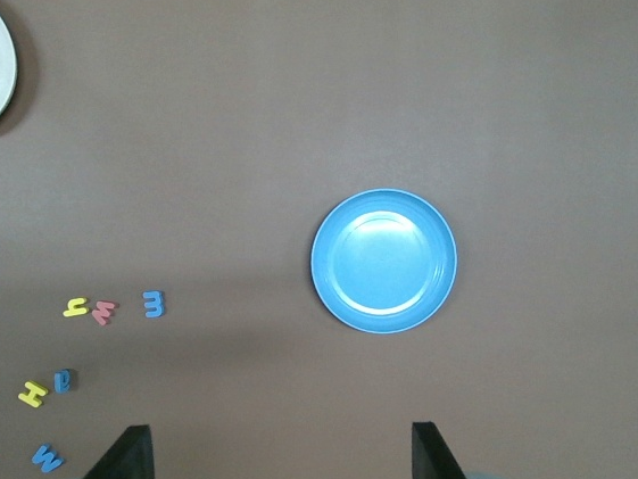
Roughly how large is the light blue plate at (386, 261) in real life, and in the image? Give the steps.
Physical span ≈ 19.8 cm
Opposite edges: (311, 261), (457, 261)
Apparent span = 457 - 311 = 146 px
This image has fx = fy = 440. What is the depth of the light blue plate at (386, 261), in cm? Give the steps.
Depth = focal length · physical span / apparent span = 440 · 19.8 / 146 = 59.7 cm
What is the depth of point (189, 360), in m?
0.63
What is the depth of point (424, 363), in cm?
63.2
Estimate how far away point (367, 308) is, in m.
0.62
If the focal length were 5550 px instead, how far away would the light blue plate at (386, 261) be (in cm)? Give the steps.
Depth = focal length · physical span / apparent span = 5550 · 19.8 / 146 = 752.7 cm
